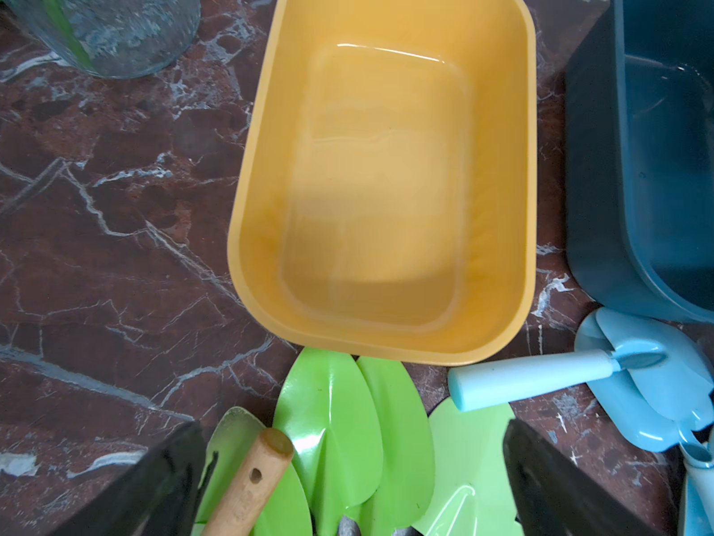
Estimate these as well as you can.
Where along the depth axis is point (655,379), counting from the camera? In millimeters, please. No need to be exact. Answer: 196
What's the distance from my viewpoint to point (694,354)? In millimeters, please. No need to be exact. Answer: 213
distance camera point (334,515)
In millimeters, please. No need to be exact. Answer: 187
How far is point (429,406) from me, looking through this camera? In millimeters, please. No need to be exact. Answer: 211
